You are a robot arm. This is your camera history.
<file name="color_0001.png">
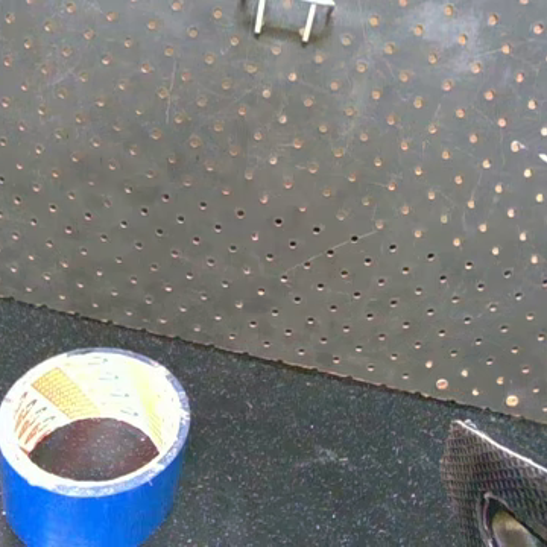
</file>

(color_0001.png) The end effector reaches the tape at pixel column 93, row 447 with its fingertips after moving 73 mm to the left, 141 mm down and 125 mm forward.
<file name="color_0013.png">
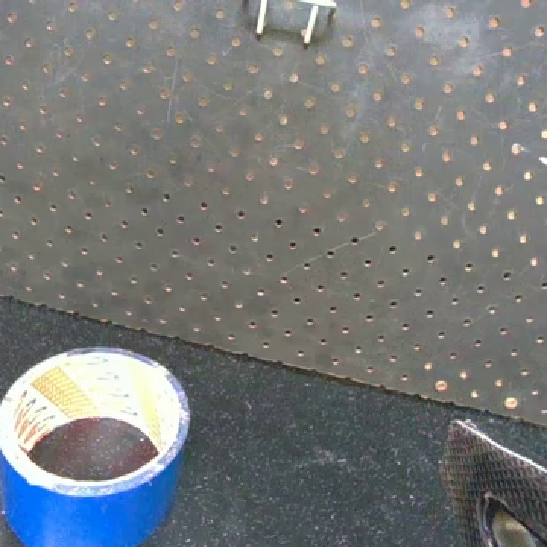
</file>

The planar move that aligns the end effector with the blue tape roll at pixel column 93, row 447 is 73 mm to the left and 141 mm down.
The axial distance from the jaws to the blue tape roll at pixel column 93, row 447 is 125 mm.
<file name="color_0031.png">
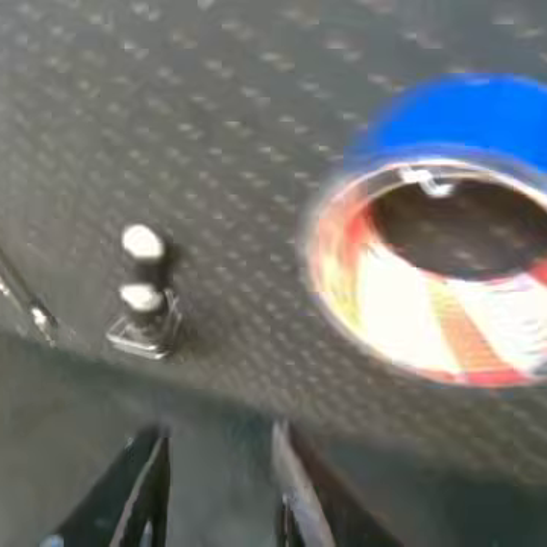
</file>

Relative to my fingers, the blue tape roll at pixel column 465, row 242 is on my right.
